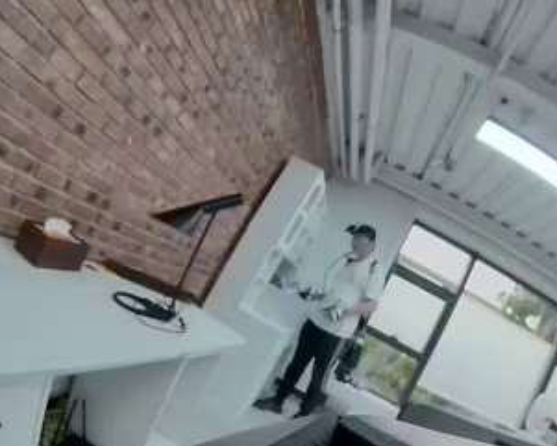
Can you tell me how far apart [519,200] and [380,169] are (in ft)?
5.14

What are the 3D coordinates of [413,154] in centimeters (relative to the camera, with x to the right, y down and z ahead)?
(140.4, -77.9, 278.3)

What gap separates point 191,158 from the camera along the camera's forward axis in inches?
54.08

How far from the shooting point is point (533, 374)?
2.19 meters

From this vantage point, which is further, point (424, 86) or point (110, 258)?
point (424, 86)

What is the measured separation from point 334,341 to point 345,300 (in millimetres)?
331

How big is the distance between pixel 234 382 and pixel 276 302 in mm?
731

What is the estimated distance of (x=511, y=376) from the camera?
2276mm

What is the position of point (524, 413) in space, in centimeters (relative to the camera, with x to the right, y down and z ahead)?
(296.7, 223.4, 205.4)

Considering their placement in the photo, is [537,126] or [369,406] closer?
[537,126]

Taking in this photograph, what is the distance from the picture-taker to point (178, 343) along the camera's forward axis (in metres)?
0.79

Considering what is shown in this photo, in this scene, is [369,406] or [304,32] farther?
[369,406]

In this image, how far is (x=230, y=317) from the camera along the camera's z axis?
6.058ft

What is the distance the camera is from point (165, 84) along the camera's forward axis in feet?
3.47

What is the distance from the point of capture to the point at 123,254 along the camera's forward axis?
122.5 centimetres

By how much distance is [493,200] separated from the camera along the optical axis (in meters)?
2.48

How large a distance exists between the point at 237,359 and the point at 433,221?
2.66 m

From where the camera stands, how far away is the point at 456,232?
2.93 metres

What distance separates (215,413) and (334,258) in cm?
193.8

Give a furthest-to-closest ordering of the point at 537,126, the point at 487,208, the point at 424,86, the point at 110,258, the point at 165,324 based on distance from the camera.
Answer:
1. the point at 487,208
2. the point at 424,86
3. the point at 537,126
4. the point at 110,258
5. the point at 165,324

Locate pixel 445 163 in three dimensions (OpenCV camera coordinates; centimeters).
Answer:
(125.3, -50.5, 193.6)

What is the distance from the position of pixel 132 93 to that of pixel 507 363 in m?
4.09

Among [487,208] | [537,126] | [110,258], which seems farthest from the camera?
[487,208]
